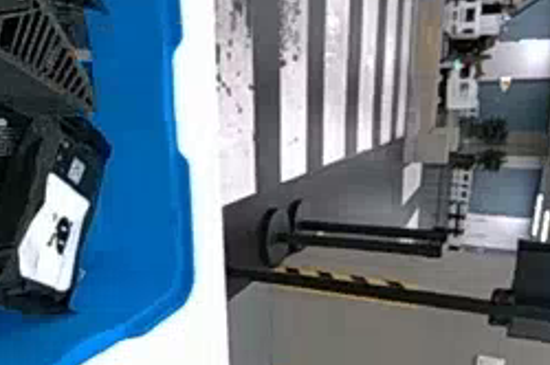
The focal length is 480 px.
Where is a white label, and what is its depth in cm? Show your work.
Position in the image: (49, 245)
Opposite edges: (38, 283), (74, 190)
Apparent size = √((74 - 38)² + (283 - 190)²) = 100 px
True size ≈ 6.6 cm
Distance from the camera = focal length · true size / apparent size = 480 · 6.6 / 100 = 31.7 cm
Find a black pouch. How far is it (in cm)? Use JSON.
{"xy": [42, 209], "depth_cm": 29.2}
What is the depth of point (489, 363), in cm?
230.0
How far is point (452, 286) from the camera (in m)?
2.43
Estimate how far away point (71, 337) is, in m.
0.31
